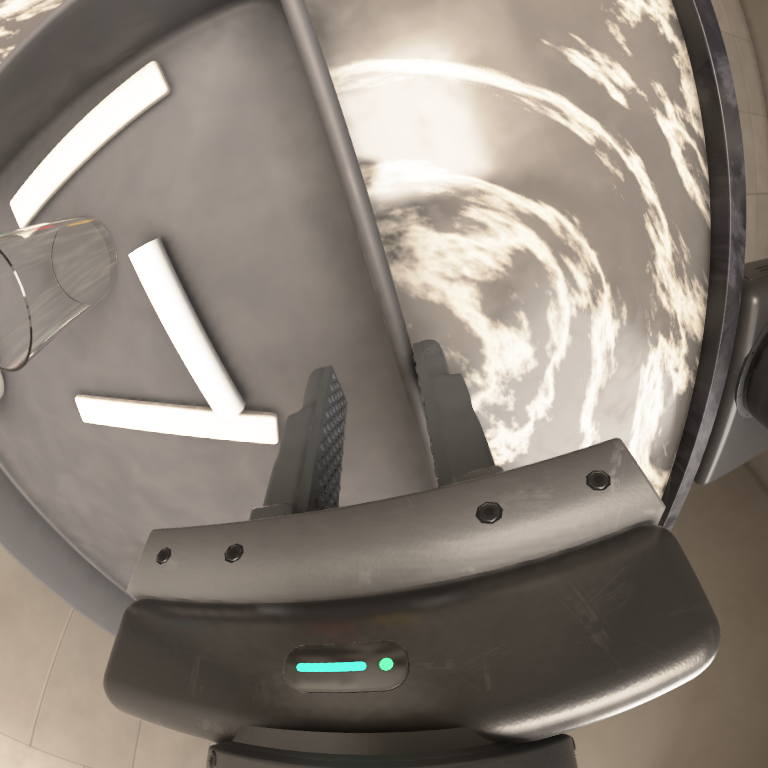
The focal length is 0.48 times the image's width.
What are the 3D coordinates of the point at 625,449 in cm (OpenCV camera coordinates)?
(4.6, 1.3, 6.0)

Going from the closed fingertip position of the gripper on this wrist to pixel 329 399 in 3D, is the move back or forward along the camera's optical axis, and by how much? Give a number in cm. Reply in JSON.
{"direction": "back", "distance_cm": 2.1}

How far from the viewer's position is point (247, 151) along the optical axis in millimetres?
163

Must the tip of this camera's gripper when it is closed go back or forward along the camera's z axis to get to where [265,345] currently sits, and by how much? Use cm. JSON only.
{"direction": "forward", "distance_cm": 7.1}

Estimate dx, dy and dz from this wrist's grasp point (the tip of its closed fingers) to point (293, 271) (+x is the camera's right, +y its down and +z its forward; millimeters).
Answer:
(-49, -60, 47)

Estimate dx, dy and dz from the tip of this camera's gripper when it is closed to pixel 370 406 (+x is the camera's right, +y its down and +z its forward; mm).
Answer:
(-7, 20, 99)

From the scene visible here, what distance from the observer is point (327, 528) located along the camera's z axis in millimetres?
66

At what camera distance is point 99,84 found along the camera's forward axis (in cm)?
12.3

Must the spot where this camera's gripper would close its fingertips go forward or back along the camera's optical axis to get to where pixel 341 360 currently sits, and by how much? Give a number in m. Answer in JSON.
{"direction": "forward", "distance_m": 0.079}

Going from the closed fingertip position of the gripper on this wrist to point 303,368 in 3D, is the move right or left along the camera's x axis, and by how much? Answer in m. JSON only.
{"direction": "left", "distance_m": 0.049}

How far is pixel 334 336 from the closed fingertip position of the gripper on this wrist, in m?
0.080

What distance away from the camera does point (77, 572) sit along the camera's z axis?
347 mm

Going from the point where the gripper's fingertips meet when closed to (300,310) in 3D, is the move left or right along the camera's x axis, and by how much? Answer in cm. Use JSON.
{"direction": "left", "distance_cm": 4.7}

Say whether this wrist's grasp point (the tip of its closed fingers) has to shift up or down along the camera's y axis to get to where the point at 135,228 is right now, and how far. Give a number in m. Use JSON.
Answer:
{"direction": "up", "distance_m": 0.090}

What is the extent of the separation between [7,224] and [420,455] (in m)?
0.375

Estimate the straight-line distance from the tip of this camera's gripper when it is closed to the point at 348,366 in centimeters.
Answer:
8.4

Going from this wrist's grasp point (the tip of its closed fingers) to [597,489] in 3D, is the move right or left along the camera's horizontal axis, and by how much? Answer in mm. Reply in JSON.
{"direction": "right", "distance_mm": 39}

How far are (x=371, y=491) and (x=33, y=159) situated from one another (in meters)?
0.368

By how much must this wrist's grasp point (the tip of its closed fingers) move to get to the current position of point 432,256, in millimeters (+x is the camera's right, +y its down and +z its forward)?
(31, -71, 56)

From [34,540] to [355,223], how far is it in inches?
21.25
